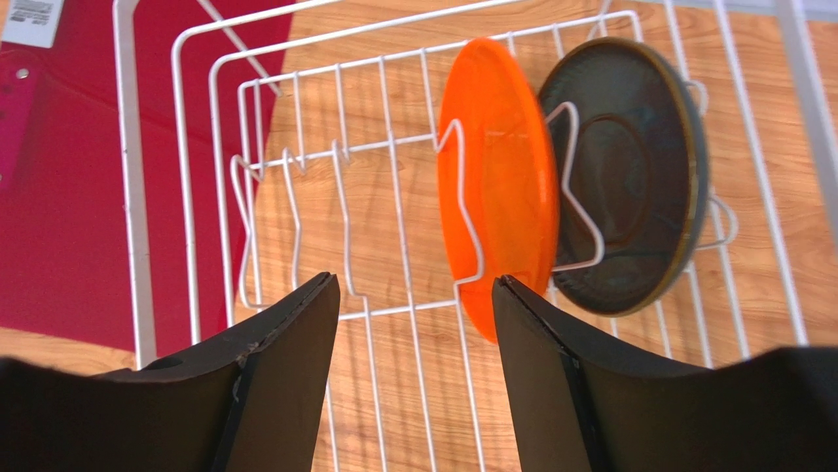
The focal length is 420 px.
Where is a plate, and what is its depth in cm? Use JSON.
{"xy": [641, 161], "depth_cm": 17.8}
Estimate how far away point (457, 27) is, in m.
0.309
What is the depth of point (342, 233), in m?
0.305
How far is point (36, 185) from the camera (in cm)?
33.4
